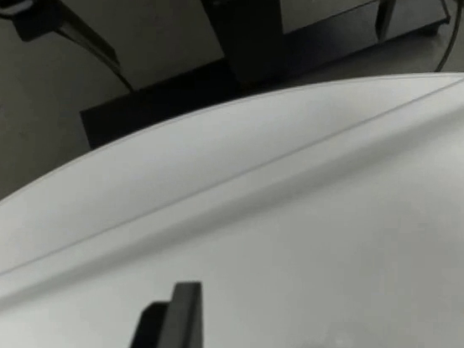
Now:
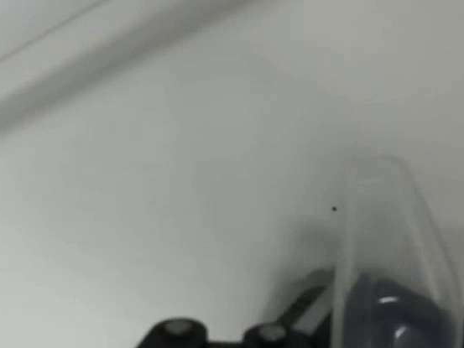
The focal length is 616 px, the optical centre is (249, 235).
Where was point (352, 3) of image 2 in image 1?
[321, 219]
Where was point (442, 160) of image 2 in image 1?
[378, 324]
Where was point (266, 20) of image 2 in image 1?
[265, 225]
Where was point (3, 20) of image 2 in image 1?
[89, 207]
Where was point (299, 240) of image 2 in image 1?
out of view
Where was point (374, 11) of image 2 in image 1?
[334, 225]
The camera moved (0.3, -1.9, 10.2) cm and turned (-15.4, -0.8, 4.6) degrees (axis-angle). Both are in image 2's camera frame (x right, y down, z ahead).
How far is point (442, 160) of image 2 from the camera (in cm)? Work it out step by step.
In image 1: (378, 324)
Lens distortion: small
Without the rotation = (378, 324) rotated by (15.4, 0.8, -4.6) degrees = (387, 147)
Shift in x = 387 - 442 = -55 px
Pixels from centre = 387 - 249 = 138 px
Depth = (focal length * move right - pixels from centre * move ahead) / shift = (616 * 0.3 - 138 * 10.2) / (-55) = (184.8 - 1407.6) / (-55) = -1222.8 / (-55) = 22.2 cm
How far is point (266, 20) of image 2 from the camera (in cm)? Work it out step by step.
In image 1: (265, 225)
Lens distortion: small
Without the rotation = (265, 225) rotated by (15.4, 0.8, -4.6) degrees = (267, 53)
Shift in y = 53 - 20 = 33 px
Pixels from centre = 53 - 235 = -182 px
Depth = (focal length * move down - pixels from centre * move ahead) / shift = (616 * (-1.9) - (-182) * 10.2) / 33 = (-1170.4 - (-1856.4)) / 33 = 686 / 33 = 20.8 cm
